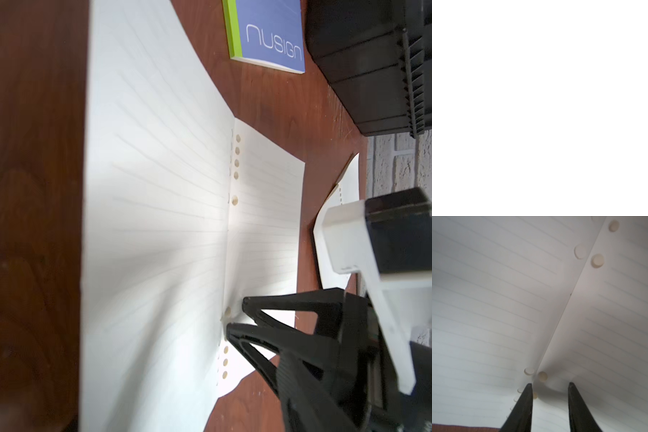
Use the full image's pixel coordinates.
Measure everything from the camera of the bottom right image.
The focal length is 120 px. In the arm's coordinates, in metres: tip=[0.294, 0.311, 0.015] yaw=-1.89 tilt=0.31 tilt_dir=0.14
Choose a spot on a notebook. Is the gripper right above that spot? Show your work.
Notebook: at (458, 309)
Going straight down, the gripper lands at: (554, 389)
Offset right in the picture ~ -0.069 m
Offset up in the picture ~ 0.059 m
Picture right, in the arm's axes = (cos(yaw), sin(yaw)) = (cos(-1.89), sin(-1.89)) = (-0.314, -0.949)
Picture up, in the arm's axes = (-sin(yaw), cos(yaw)) = (0.949, -0.314)
Move = offset right * picture right + offset up * picture up = -0.069 * (-0.314, -0.949) + 0.059 * (0.949, -0.314) = (0.078, 0.047) m
Goal = tip + move = (0.294, 0.311) + (0.078, 0.047) = (0.372, 0.358) m
Length of the move = sqrt(0.078**2 + 0.047**2) = 0.091 m
Lined up (within 0.02 m)? 0.091 >= 0.02, so no
